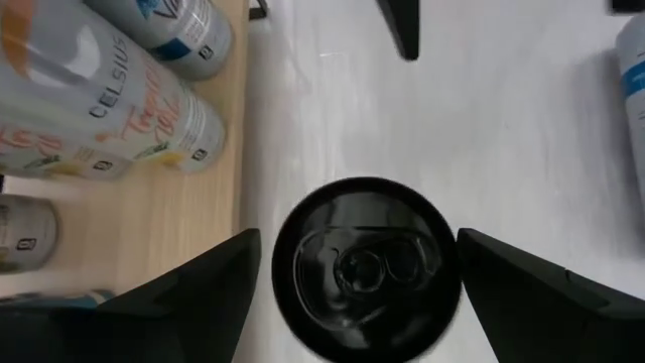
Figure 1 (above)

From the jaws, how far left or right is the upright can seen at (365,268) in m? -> right by 0.001
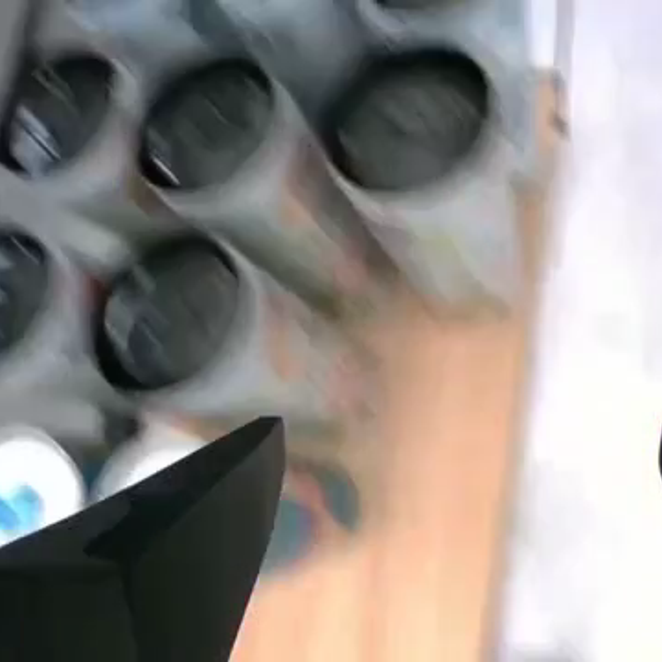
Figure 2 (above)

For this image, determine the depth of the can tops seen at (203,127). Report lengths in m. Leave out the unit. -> 0.195
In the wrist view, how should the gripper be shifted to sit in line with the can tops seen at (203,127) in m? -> left by 0.079, up by 0.053
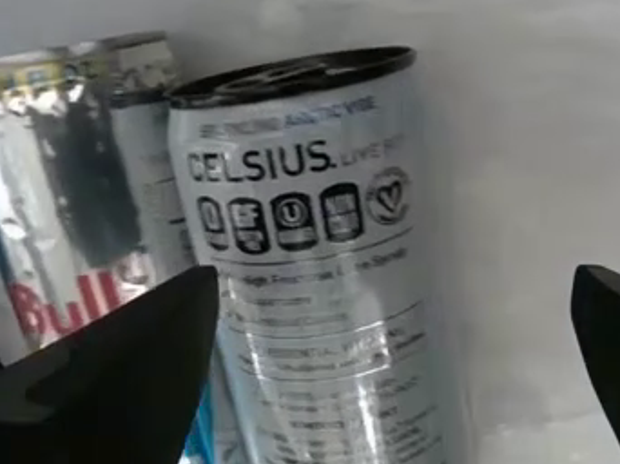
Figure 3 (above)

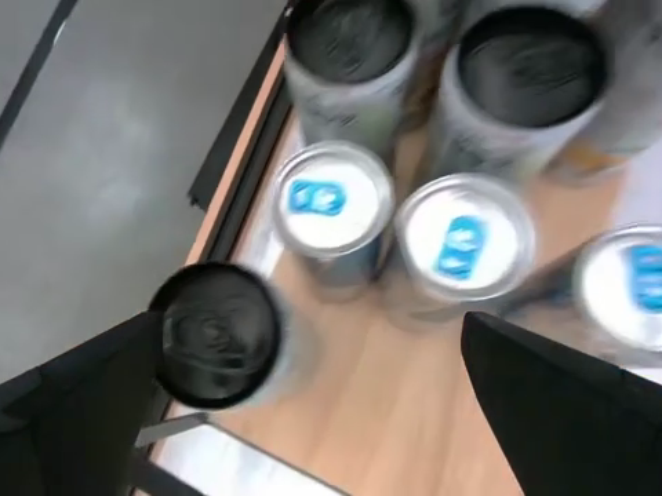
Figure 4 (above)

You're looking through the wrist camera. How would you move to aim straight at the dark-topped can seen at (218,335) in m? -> left by 0.028, down by 0.029
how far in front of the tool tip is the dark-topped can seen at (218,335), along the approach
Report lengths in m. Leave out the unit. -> 0.046
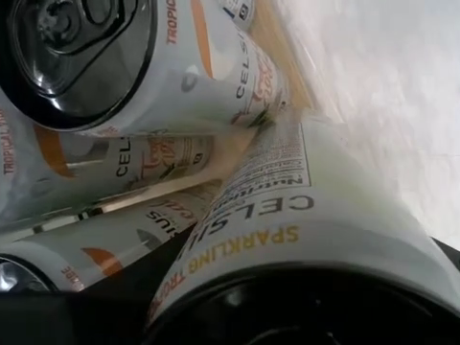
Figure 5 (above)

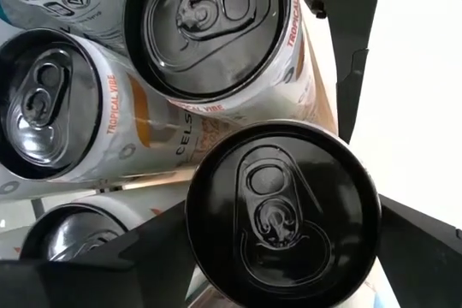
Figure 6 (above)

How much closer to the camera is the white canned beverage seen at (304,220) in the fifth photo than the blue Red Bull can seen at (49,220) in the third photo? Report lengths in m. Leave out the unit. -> 0.062
